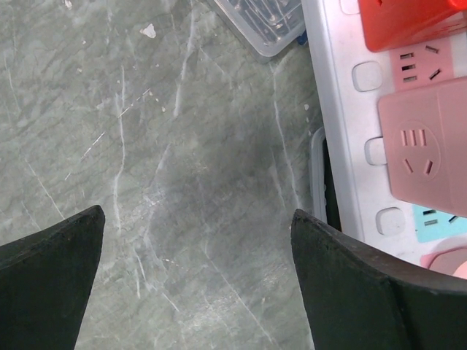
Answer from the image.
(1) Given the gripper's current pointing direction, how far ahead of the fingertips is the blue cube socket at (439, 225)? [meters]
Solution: Approx. 0.014 m.
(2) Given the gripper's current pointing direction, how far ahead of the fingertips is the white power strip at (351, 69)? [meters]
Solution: Approx. 0.076 m.
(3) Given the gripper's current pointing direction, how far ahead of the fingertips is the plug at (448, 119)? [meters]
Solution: Approx. 0.020 m.
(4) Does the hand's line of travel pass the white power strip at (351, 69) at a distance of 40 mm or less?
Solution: No.
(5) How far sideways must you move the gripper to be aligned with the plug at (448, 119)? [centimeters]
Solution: Right 10.5 cm.
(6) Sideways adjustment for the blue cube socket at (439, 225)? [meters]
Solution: Right 0.140 m.
